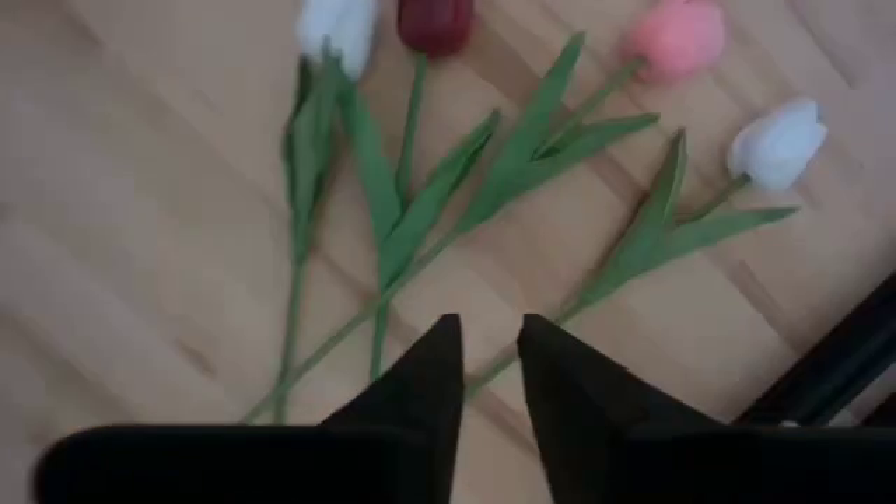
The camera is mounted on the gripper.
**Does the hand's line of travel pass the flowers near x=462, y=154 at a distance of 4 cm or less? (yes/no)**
yes

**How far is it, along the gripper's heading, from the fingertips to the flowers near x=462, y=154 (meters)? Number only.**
0.123

